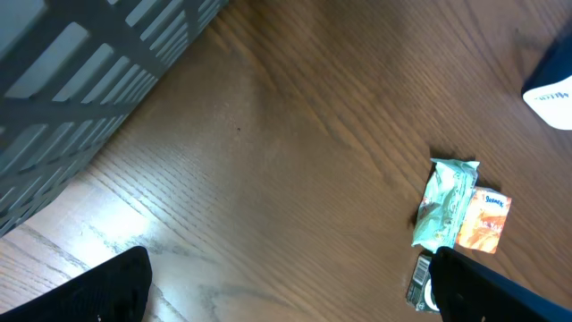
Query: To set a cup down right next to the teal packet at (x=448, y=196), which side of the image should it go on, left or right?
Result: right
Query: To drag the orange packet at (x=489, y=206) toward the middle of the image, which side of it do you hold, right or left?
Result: left
